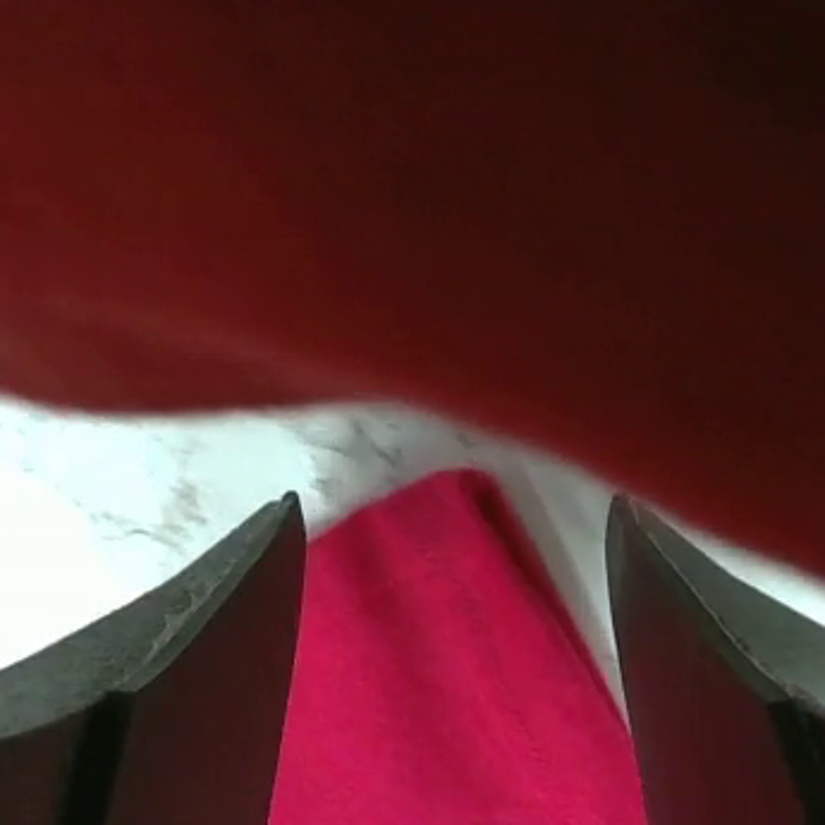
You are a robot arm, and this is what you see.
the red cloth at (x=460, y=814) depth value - 17.3cm.
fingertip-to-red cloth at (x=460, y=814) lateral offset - 0.1cm to the right.
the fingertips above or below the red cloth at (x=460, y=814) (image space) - Above.
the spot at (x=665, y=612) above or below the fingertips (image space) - Below.
